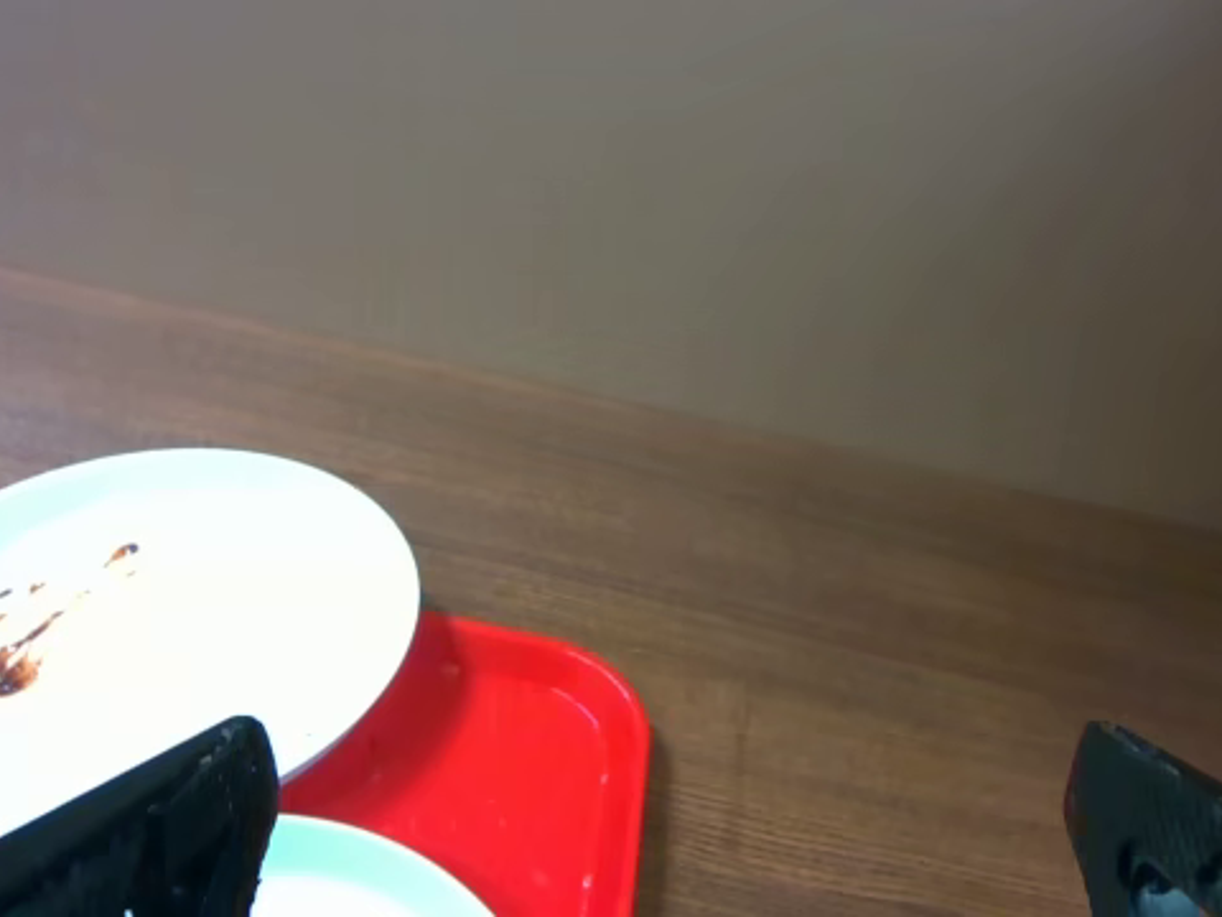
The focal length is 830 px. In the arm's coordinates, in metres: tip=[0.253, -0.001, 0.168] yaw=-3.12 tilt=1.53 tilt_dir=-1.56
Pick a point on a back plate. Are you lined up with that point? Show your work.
Back plate: at (148, 625)
Going straight down, the gripper lands: below the picture
Gap right in the picture: about -0.170 m
Gap up in the picture: about 0.180 m
Picture right, in the arm's axes = (cos(yaw), sin(yaw)) = (cos(-3.12), sin(-3.12)) = (-1.000, -0.022)
Picture up, in the arm's axes = (-sin(yaw), cos(yaw)) = (0.022, -1.000)
Move = gap right * picture right + gap up * picture up = -0.170 * (-1.000, -0.022) + 0.180 * (0.022, -1.000) = (0.174, -0.176) m
Target = tip + move = (0.253, -0.001) + (0.174, -0.176) = (0.427, -0.177) m
Distance to move = sqrt(0.174^2 + (-0.176)^2) = 0.247 m
Lined up (within 0.02 m)? 0.247 >= 0.02, so no
